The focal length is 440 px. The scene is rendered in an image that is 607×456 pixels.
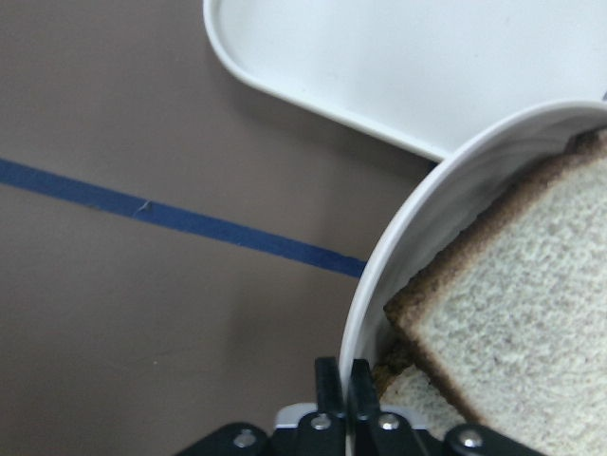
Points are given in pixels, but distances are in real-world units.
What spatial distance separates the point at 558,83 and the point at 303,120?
0.520 feet

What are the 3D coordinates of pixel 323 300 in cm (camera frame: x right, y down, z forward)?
(0.9, 3.6, 22.6)

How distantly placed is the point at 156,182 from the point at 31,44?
7.5 centimetres

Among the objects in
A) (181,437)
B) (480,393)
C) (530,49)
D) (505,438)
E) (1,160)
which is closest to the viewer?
(505,438)

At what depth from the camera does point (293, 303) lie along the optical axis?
0.221 metres

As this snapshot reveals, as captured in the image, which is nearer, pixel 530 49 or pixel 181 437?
pixel 181 437

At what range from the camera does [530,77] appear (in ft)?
0.832

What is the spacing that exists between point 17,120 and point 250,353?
5.75 inches

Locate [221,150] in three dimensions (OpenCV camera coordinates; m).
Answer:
(-0.040, -0.038, 0.208)

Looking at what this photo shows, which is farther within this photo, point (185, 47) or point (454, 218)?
point (185, 47)

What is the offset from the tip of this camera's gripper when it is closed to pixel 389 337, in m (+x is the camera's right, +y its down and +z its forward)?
(0.020, -0.016, 0.009)

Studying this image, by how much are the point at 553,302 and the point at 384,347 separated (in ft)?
0.205

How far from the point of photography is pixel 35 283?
0.190m

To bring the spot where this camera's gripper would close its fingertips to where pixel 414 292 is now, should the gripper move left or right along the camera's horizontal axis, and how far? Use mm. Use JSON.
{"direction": "right", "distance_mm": 26}

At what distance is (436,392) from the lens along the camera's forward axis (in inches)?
6.44

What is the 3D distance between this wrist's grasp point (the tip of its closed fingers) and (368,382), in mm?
25

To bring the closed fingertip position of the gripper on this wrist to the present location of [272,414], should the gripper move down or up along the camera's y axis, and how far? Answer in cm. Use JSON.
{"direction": "down", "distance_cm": 3.5}

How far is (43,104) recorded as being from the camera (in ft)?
0.612

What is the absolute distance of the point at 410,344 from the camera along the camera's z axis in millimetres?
155

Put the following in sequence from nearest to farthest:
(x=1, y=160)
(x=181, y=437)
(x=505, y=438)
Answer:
(x=505, y=438)
(x=1, y=160)
(x=181, y=437)

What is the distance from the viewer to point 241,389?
216mm

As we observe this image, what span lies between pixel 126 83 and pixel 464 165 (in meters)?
0.148

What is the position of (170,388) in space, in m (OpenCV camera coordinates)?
(-0.064, 0.075, 0.207)

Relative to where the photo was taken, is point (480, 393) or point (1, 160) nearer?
point (480, 393)

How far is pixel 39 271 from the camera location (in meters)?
0.190

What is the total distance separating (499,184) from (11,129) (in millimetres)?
199

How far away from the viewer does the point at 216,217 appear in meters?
0.210
